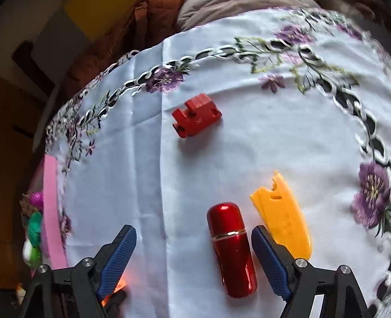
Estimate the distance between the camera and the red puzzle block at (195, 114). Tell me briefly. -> About 15.2 cm.
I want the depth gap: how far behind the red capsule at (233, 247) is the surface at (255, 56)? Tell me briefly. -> Around 8.3 cm deeper.
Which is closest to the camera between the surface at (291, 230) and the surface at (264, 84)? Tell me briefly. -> The surface at (291, 230) is the nearer one.
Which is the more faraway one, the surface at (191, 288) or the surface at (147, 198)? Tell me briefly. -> The surface at (147, 198) is farther.
